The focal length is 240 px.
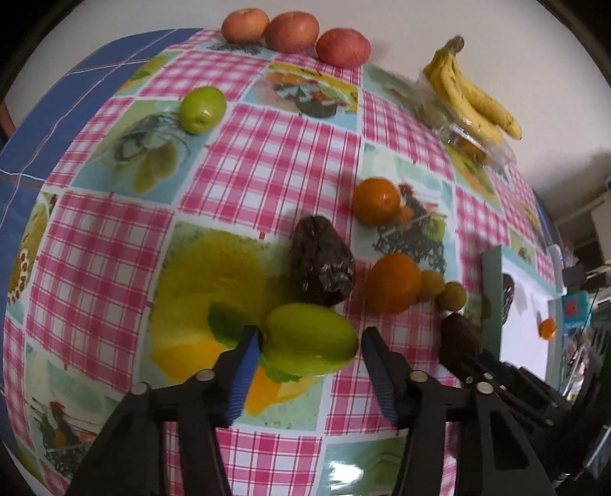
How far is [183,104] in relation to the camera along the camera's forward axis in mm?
127

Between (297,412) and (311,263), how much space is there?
0.092 meters

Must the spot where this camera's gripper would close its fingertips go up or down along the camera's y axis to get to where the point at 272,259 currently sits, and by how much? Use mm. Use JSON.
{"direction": "up", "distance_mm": 40}

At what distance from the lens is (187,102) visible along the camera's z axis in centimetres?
12.7

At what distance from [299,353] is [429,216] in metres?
0.180

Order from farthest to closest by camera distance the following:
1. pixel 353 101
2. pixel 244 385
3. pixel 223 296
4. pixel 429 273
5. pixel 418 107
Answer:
pixel 418 107
pixel 353 101
pixel 429 273
pixel 223 296
pixel 244 385

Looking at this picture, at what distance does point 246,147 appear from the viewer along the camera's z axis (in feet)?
0.542

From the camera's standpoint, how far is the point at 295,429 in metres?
0.122

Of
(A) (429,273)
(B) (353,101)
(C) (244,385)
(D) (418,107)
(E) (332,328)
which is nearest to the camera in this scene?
(C) (244,385)

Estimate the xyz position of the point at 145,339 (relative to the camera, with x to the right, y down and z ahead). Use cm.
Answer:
(-9.9, 4.3, 11.1)

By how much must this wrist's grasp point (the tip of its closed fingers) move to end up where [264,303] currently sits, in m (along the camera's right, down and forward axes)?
(-0.027, -0.013, 0.009)

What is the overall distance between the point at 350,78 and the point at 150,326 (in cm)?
36.7

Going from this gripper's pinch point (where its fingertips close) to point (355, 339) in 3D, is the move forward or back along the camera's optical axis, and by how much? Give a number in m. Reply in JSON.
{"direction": "back", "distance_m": 0.018}

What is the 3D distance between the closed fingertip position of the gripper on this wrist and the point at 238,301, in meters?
0.045

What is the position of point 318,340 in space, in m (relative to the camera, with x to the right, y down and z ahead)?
(0.004, 0.034, 0.105)

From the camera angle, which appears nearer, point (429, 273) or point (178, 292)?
point (178, 292)

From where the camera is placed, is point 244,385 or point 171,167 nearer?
point 244,385

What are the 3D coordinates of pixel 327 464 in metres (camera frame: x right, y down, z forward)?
(0.013, 0.133, 0.118)

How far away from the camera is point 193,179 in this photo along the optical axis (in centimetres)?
14.6

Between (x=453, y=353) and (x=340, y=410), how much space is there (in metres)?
0.095

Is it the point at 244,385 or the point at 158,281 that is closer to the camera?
the point at 244,385

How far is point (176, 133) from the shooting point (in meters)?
0.151

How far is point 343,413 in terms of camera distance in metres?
0.133

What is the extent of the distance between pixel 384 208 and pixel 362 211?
0.052 feet

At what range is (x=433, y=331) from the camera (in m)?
0.170

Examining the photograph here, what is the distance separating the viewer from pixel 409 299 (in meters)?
0.135

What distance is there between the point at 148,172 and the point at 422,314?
24.3 centimetres
